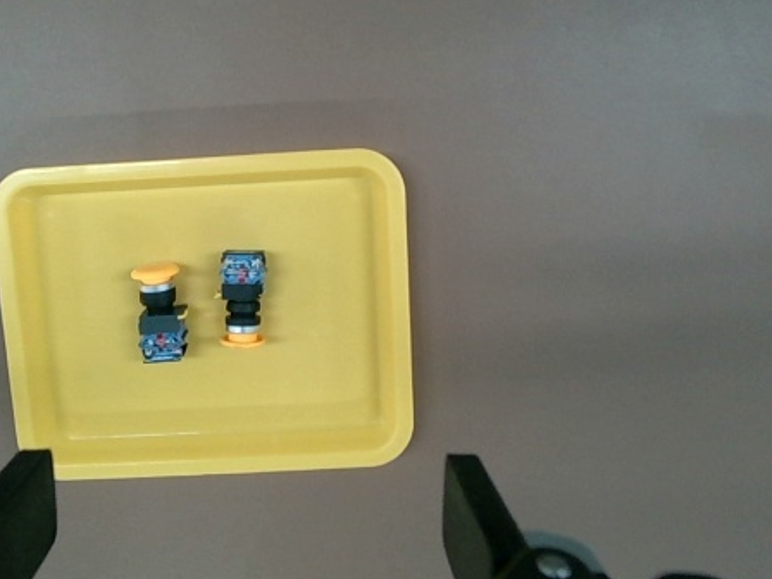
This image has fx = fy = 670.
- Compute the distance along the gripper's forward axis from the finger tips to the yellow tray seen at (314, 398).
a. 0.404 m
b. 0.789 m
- a
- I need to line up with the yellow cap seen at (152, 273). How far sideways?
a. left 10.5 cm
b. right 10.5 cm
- a
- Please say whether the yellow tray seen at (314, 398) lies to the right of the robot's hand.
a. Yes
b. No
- a
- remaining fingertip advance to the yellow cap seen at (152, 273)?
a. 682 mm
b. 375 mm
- b
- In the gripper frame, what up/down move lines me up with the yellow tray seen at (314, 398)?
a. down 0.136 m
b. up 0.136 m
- a
